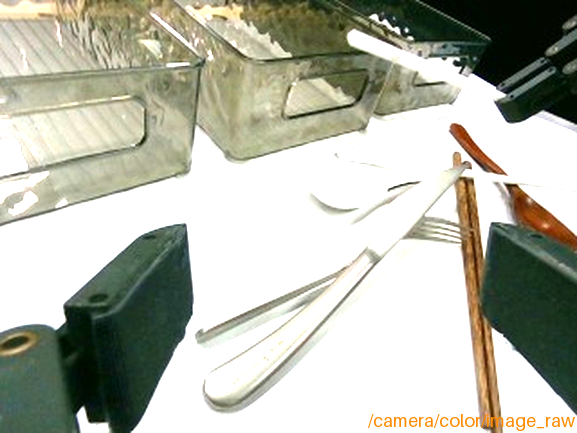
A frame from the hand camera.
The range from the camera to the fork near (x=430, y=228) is 276 mm.
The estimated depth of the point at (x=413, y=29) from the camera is 484 mm.
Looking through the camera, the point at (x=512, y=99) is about 262 mm away.
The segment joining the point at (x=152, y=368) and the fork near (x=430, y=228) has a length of 238 mm.
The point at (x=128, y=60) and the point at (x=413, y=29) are 358 mm apart.
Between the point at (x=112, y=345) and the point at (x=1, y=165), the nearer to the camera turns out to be the point at (x=112, y=345).
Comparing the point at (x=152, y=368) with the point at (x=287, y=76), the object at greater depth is the point at (x=287, y=76).
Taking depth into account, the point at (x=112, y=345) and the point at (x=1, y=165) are 218 mm apart.
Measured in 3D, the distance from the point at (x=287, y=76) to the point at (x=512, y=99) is 156 mm.
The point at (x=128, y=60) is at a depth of 288 mm.
